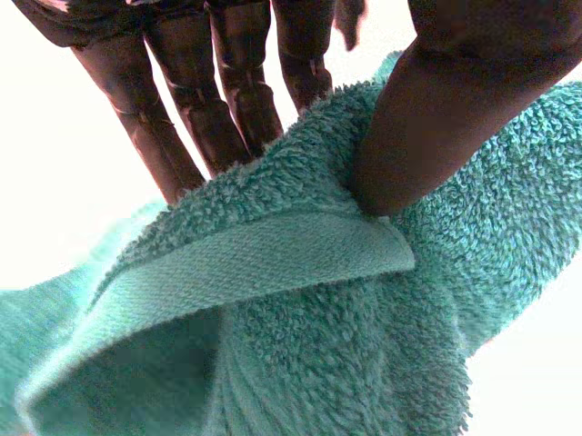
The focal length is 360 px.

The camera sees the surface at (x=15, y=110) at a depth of 53 cm.
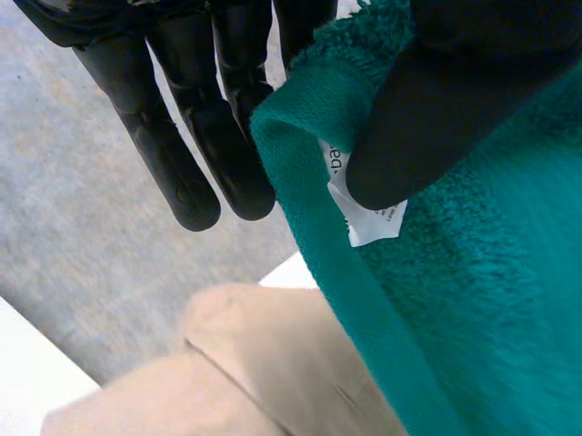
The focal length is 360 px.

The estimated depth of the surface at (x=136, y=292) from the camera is 61 cm.
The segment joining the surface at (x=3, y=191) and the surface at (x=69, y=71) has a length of 21 cm.
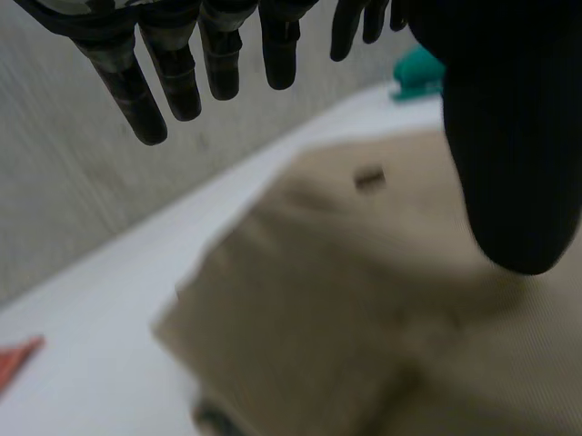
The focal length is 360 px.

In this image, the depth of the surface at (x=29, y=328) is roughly 39 cm.
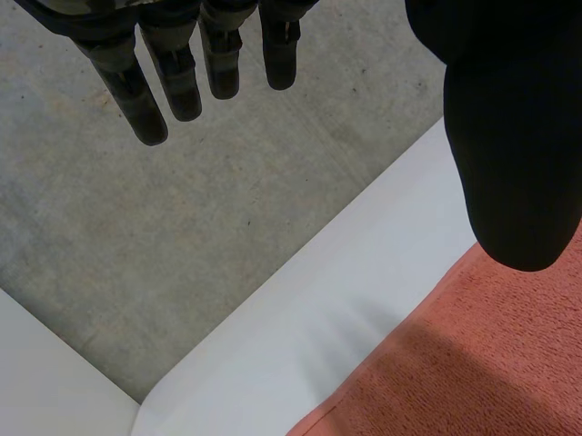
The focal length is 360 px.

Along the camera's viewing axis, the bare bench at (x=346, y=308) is 37 cm out.
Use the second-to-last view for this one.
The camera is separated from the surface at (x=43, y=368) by 30 cm.
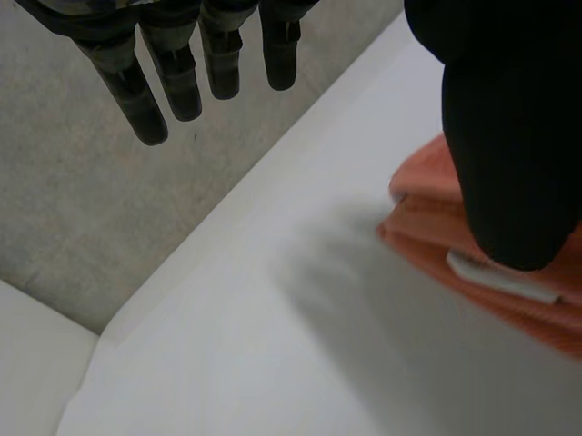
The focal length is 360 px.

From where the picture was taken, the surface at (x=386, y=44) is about 53 cm away.
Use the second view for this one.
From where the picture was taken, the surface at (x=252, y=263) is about 66 cm away.
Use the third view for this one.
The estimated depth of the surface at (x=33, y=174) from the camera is 52 cm.
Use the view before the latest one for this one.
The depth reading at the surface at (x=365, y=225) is 52 cm.
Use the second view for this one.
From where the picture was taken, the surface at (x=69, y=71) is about 53 cm away.
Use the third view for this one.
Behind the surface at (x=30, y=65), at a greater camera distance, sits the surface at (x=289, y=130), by 27 cm.
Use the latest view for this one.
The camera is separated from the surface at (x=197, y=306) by 36 cm.
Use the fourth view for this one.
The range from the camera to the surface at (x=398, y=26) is 66 cm.
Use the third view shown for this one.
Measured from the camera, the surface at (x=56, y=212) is 54 cm away.
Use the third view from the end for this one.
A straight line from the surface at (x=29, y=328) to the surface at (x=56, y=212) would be 21 cm long.
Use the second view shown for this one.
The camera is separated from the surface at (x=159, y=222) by 60 cm.
